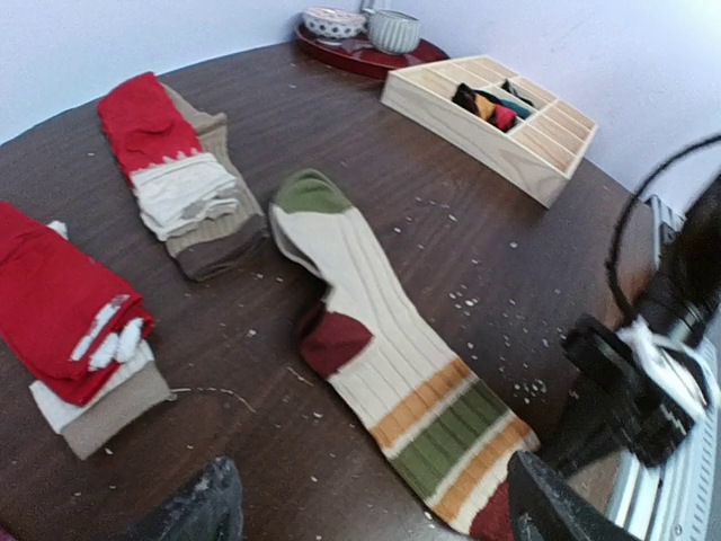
[request] What's the lateral misalignment of the beige banded sock @ column 128, row 400 relative to the jaws?
(A) left: 5.6 in
(B) right: 5.6 in
[reply] (A) left: 5.6 in
[request] In the direction the gripper is pointing, how far off is the beige banded sock @ column 128, row 400?
(A) 2.8 in
(B) 5.8 in
(C) 12.2 in
[reply] (A) 2.8 in
